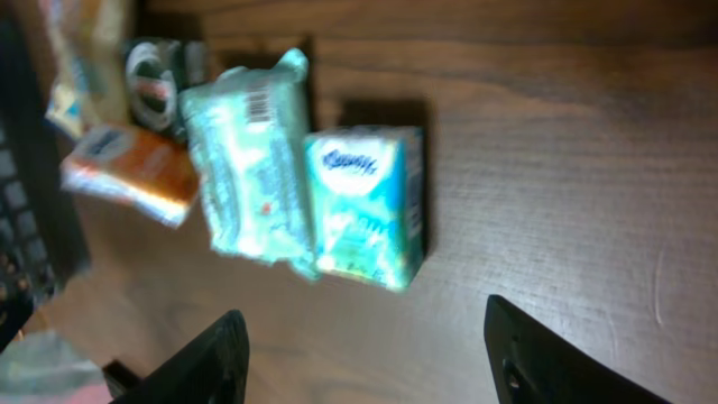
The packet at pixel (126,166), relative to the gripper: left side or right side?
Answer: That's left.
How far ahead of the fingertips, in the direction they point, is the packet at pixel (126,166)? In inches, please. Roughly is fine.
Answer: 6 inches.
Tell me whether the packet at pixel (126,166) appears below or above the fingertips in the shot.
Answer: In the shot, the packet at pixel (126,166) is above the fingertips.
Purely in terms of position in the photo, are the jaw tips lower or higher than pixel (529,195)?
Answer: The jaw tips are lower in the photo.
